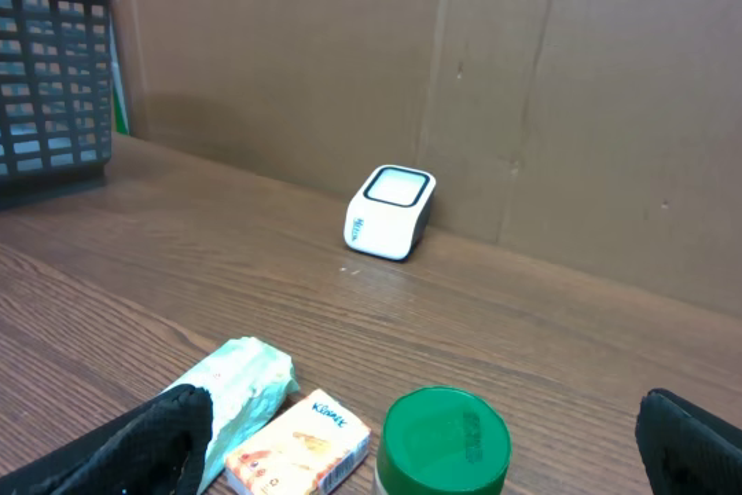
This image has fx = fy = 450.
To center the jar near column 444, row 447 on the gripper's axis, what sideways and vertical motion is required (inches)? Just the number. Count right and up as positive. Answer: 0.3, -4.2
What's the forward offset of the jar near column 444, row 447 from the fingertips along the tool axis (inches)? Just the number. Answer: 3.3
